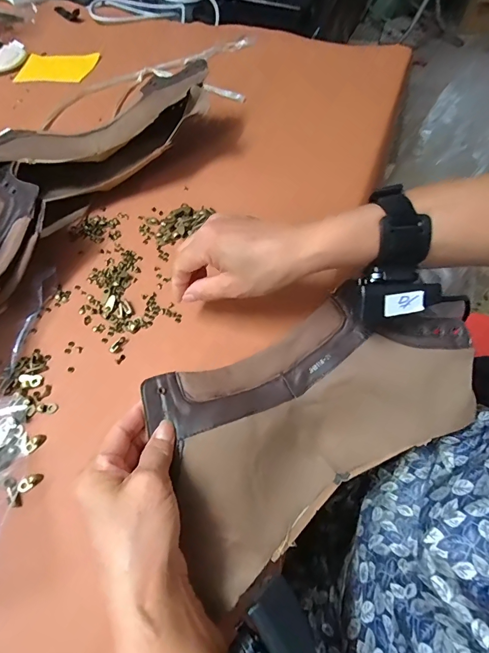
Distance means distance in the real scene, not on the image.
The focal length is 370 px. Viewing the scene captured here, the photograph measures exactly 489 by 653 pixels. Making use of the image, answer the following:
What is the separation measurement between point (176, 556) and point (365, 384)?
7.83 inches

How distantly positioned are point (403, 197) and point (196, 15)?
819mm

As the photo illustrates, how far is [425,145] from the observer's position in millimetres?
708

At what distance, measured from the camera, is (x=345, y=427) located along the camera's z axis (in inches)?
12.49

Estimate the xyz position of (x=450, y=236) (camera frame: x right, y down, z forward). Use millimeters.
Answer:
(149, -65, 266)

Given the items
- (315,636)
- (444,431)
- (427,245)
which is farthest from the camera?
(315,636)

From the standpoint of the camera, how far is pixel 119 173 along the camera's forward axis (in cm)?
45.5

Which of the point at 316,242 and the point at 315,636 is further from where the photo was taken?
the point at 315,636

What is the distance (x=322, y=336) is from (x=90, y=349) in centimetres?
21.7

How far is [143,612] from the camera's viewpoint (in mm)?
187

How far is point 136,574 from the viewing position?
193mm

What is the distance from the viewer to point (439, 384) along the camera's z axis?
0.317m

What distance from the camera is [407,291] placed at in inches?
11.38

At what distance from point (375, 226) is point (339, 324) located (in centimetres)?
10.2

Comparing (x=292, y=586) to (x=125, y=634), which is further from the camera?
(x=292, y=586)

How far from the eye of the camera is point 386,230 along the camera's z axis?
0.266 metres

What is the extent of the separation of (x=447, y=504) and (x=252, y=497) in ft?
0.461

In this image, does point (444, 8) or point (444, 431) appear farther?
point (444, 8)

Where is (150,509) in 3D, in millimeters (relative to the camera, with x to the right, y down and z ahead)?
(-54, 104, 212)

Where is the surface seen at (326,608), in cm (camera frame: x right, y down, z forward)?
(8.0, 27.5, 36.4)

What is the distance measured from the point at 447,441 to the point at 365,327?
0.118 m

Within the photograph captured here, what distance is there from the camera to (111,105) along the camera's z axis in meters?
0.541

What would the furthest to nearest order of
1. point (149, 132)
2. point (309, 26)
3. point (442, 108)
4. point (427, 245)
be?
1. point (309, 26)
2. point (442, 108)
3. point (149, 132)
4. point (427, 245)
